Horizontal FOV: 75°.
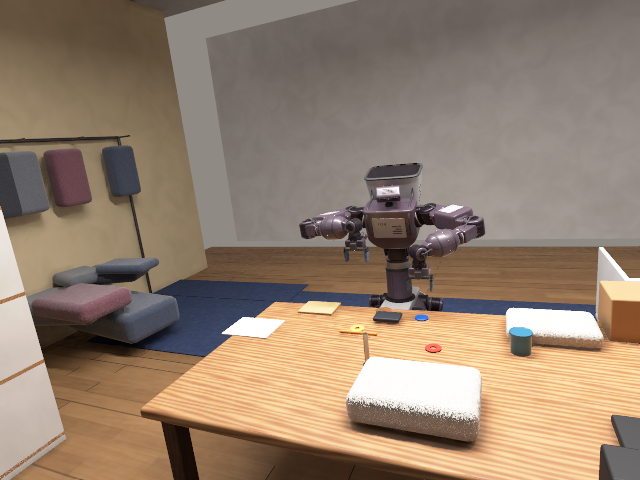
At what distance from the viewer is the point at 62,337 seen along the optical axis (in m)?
4.190

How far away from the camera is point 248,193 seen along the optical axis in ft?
24.777

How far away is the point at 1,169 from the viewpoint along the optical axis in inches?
135.56

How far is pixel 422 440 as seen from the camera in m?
1.218

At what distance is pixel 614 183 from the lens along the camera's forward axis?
17.606 feet

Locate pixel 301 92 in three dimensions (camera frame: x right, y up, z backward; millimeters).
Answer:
(-299, 2383, -6688)

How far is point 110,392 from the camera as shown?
10.165 feet

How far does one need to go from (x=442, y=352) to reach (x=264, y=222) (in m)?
6.127

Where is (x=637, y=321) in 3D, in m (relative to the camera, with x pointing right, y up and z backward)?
(1.210, -0.311, -1.578)

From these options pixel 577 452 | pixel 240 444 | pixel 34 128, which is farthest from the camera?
pixel 34 128

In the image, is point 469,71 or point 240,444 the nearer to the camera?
point 240,444

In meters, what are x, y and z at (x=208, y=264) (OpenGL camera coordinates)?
(-1.737, -0.382, -6.448)

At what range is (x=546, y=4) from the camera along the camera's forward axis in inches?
203.76

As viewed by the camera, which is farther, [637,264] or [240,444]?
[637,264]

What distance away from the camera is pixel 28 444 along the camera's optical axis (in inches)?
94.61

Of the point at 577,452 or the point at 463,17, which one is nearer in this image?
the point at 577,452

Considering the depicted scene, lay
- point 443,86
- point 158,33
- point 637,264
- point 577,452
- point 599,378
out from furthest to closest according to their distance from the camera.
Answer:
point 443,86
point 158,33
point 637,264
point 599,378
point 577,452

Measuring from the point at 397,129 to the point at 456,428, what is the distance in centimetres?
558.8

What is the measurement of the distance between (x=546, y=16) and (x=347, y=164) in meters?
3.242

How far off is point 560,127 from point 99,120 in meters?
5.675

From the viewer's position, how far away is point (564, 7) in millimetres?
5114

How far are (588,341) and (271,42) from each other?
21.253ft

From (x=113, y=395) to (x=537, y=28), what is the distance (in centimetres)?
617.3
